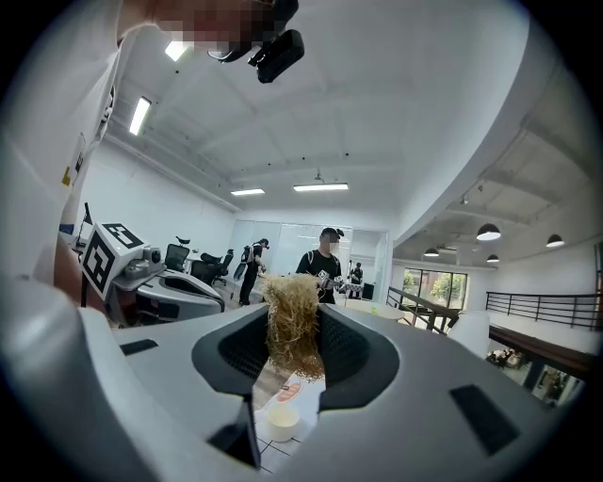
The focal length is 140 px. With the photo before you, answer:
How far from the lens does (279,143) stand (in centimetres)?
298.7

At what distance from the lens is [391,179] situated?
297.4 centimetres

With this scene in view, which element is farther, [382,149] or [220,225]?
[220,225]

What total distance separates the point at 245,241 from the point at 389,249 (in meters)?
4.598

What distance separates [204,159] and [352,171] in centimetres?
444.9

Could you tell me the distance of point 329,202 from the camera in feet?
13.432

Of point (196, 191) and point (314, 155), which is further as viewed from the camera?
point (196, 191)

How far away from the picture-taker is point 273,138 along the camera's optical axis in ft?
9.392

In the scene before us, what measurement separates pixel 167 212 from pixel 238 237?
263.3cm

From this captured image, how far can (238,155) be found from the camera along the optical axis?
3.576 metres

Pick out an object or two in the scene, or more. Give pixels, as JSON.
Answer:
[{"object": "cup", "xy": [282, 416]}, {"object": "scrubber", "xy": [292, 324]}]

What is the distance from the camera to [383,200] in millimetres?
3423

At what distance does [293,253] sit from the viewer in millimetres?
4219

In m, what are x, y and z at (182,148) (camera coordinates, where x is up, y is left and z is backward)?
(2.608, 3.329, -3.102)

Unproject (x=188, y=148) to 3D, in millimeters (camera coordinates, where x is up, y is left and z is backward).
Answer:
(2688, 3235, -3282)

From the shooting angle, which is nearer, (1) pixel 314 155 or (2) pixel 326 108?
(2) pixel 326 108

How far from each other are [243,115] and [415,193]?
3.584 metres

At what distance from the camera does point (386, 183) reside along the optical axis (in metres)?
3.170
